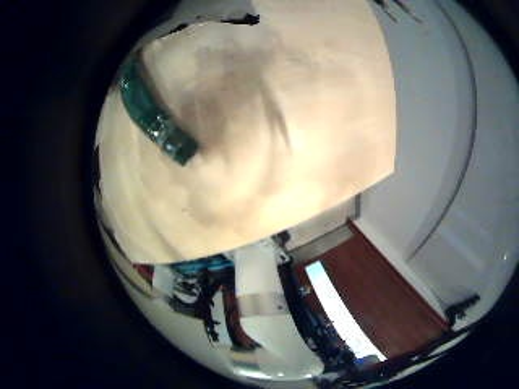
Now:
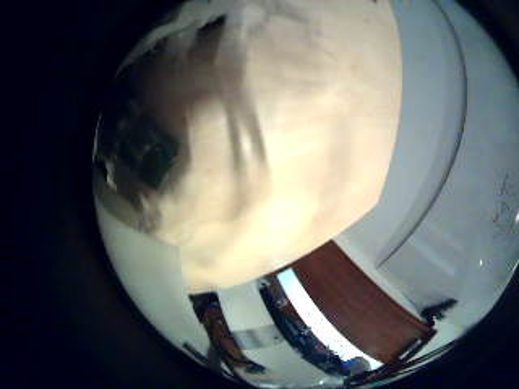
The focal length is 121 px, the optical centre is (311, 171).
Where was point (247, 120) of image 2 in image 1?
[258, 85]
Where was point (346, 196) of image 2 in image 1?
[348, 150]
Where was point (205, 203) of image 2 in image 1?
[232, 139]
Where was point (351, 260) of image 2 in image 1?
[380, 253]
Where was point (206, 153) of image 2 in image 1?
[235, 105]
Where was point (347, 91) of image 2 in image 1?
[325, 61]
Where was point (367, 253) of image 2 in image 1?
[396, 245]
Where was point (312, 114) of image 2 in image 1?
[299, 78]
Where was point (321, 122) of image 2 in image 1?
[308, 82]
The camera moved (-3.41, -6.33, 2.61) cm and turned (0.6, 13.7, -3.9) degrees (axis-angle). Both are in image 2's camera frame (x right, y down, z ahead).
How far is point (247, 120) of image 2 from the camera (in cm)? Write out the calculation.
Match in image 1: (258, 85)
Lens distortion: too large to triangulate
Depth by eye ≈ 6.5 cm
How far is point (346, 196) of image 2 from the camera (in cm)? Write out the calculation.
Match in image 1: (348, 150)
Lens distortion: small
With the camera's turn undone = (348, 150) rotated by (-0.6, -13.7, 3.9) degrees = (319, 154)
Shift in y = 154 − 196 = -42 px
Pixels from centre = 154 − 171 = -17 px
Depth = (focal length × move down − pixels from centre × move ahead) ÷ shift = (121 × (-6.33) − (-17) × 2.61) ÷ (-42) = (-765.93 − (-44.37)) ÷ (-42) = -721.56 ÷ (-42) = 17.2 cm
